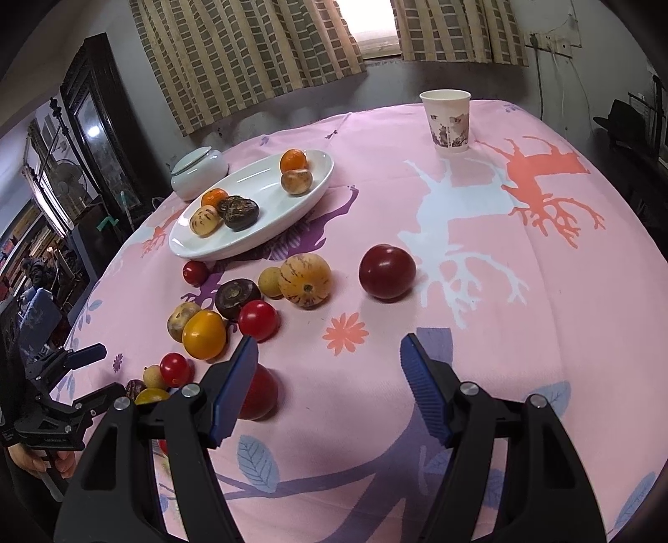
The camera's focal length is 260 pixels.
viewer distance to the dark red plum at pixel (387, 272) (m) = 0.168
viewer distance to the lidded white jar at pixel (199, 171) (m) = 0.457
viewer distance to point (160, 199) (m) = 1.144
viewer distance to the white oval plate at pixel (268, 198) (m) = 0.351
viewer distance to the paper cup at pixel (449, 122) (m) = 0.266
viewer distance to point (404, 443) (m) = 0.115
